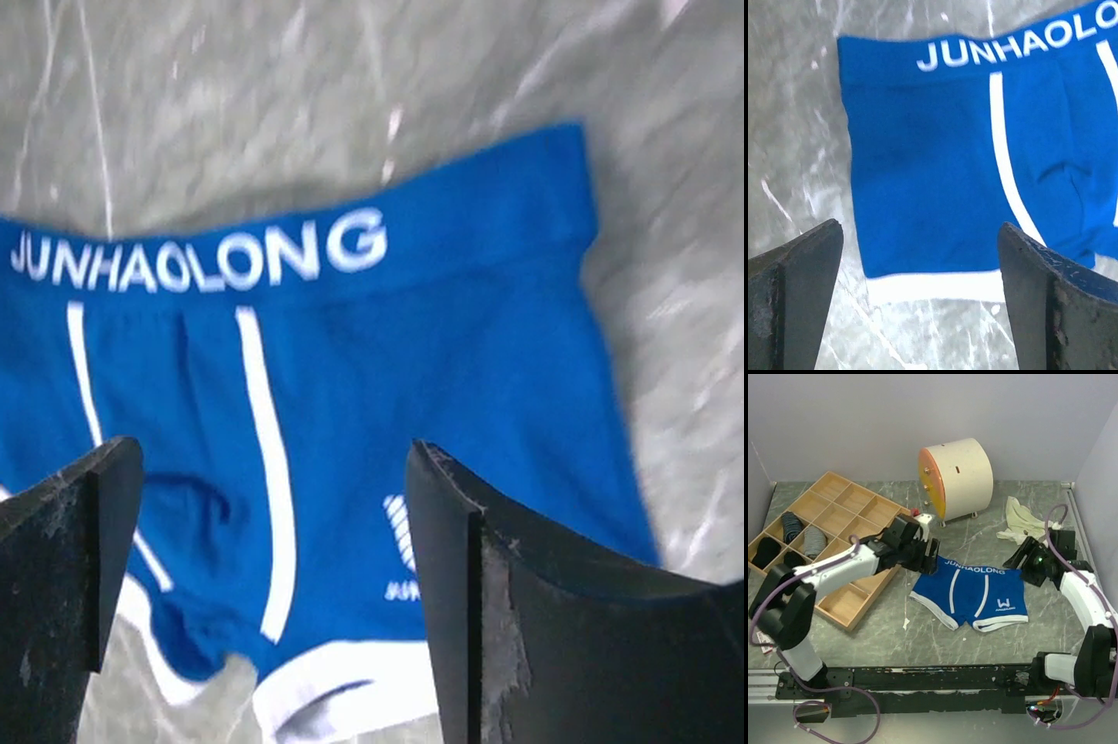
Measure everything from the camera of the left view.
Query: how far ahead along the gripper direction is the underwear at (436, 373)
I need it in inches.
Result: about 2.1 in
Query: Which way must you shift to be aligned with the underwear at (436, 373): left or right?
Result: right
